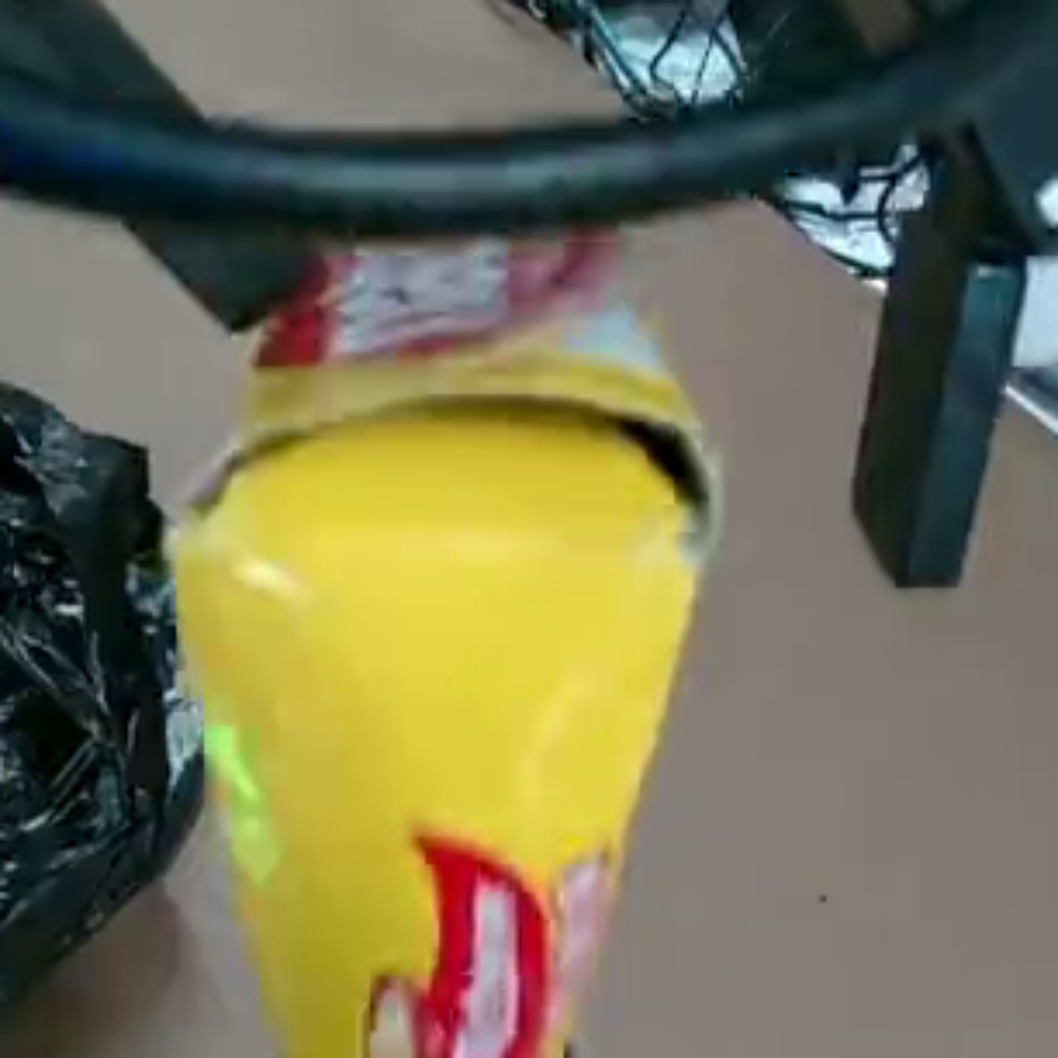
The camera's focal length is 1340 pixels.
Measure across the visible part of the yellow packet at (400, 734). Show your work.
Physical size ≈ 3.0 cm
Edges: (198, 682), (633, 795)
Size in pixels = √((633 − 198)² + (795 − 682)²) = 449 px
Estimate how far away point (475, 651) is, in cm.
8.0
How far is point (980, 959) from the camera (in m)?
0.571
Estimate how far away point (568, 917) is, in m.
0.092
